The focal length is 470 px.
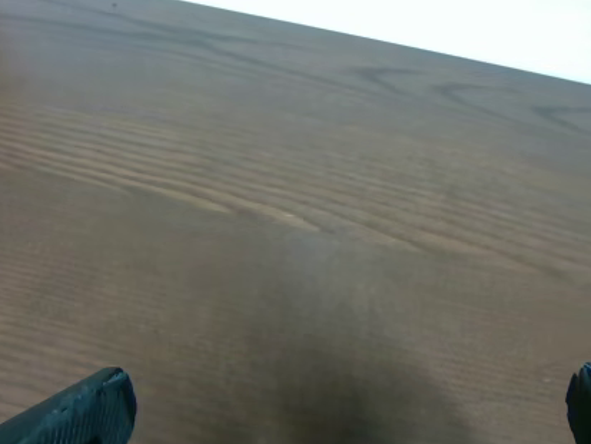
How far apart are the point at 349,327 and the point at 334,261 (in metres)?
0.05

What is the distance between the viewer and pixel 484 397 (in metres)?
0.24

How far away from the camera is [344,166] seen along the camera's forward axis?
1.257ft

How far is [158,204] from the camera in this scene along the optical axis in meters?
0.34

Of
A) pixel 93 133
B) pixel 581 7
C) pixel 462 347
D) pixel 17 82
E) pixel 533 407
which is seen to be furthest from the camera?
pixel 581 7

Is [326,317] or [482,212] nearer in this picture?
[326,317]

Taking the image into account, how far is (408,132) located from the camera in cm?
42.7

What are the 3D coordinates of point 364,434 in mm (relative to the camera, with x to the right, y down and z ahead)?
(34, 106, 227)

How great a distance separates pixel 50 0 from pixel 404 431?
1.937 feet

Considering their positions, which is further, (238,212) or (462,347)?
(238,212)

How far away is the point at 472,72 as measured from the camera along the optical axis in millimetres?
536

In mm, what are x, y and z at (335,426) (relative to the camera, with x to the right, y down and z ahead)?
(20, 102, 230)

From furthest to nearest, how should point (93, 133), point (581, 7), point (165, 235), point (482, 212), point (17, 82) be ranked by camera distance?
point (581, 7) > point (17, 82) > point (93, 133) > point (482, 212) > point (165, 235)

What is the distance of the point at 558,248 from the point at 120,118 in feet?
1.21

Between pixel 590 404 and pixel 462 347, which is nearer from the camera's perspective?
pixel 590 404

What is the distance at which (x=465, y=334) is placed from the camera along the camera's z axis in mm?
272

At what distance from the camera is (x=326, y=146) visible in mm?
401

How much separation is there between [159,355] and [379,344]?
4.72 inches

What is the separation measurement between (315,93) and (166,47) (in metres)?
0.17

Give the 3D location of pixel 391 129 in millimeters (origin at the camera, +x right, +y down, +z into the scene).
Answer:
(90, -86, 429)

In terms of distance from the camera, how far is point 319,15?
0.58 metres

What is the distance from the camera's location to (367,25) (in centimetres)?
57.0

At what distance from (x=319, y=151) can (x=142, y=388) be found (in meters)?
0.23
